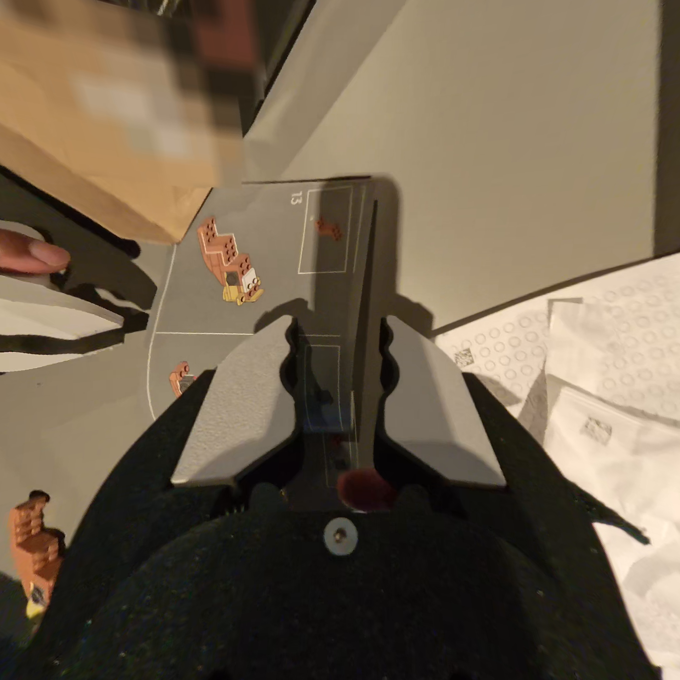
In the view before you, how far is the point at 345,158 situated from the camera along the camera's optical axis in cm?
17.5

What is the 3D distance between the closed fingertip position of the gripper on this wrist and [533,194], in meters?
0.139

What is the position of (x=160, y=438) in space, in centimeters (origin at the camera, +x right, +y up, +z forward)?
(-4.4, -2.4, 7.0)

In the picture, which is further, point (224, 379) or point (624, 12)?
point (624, 12)

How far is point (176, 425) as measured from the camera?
0.241 ft

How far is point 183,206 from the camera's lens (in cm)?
18.2

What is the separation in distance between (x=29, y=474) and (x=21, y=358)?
0.495 feet

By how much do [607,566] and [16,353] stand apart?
23.2 cm

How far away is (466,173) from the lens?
0.169 m

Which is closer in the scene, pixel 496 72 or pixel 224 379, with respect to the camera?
pixel 224 379

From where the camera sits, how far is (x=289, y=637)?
0.039 meters

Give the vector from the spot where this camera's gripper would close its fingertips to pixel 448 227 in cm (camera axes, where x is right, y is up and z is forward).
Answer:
(6.7, 5.9, 3.0)

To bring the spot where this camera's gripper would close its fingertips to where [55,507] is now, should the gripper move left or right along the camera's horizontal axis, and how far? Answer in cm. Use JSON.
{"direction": "left", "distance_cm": 22.8}

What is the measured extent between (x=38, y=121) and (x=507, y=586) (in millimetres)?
317

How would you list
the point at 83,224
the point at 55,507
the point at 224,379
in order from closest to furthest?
the point at 224,379 < the point at 83,224 < the point at 55,507

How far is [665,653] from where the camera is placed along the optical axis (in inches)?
6.37

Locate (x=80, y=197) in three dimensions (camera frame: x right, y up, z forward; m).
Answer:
(-0.157, 0.087, 0.173)

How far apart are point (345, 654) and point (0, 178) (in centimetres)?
32.3

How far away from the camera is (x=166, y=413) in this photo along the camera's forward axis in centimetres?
7.7

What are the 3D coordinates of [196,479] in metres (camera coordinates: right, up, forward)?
(-0.031, -0.030, 0.062)

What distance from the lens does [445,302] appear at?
18.0cm

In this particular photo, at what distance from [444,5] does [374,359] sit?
0.672ft

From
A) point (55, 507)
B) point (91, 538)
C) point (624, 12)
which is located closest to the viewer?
point (91, 538)

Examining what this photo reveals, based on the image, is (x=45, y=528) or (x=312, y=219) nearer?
(x=312, y=219)

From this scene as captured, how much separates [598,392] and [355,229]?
15.8cm

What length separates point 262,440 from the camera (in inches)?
2.77

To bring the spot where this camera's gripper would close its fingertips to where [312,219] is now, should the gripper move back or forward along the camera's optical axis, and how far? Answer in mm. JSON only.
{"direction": "forward", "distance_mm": 22}
